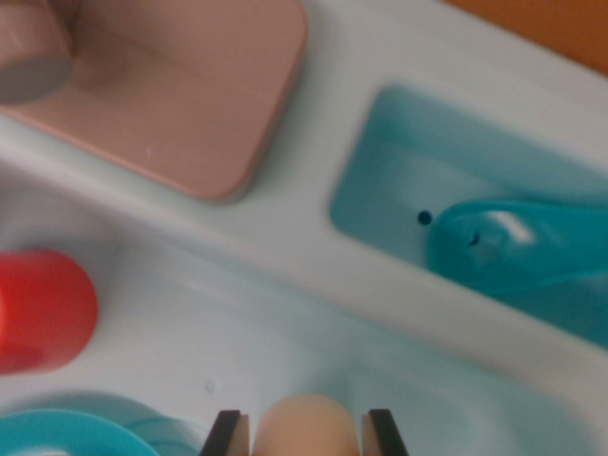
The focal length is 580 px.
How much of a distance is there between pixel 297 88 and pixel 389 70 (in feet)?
0.077

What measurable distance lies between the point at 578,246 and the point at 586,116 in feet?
0.117

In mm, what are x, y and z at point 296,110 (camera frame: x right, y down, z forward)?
(-3, -30, 141)

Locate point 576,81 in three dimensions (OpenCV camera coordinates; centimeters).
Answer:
(6.8, -3.9, 14.7)

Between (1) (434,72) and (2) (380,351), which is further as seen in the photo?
(2) (380,351)

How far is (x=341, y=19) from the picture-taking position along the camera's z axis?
145mm

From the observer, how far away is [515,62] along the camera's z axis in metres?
0.147

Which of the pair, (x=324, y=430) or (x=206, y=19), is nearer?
(x=206, y=19)

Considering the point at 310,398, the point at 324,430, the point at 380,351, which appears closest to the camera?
the point at 324,430

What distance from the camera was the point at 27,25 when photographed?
3.68 inches

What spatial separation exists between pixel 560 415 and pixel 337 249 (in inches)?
2.82

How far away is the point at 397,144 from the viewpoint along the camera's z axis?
18.1cm

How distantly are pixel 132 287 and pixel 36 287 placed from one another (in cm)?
3.9

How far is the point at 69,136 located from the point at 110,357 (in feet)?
0.316

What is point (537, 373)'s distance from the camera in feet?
0.459

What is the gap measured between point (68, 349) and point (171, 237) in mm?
66

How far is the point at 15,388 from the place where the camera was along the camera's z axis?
0.195 m

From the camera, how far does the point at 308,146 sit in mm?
141

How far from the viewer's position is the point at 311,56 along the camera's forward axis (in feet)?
0.470

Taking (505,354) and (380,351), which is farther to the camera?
(380,351)

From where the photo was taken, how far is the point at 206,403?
19.6 cm

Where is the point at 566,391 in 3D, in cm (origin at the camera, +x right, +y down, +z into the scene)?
(6.2, 3.8, 14.0)

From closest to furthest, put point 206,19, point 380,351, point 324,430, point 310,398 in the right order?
point 206,19, point 324,430, point 310,398, point 380,351
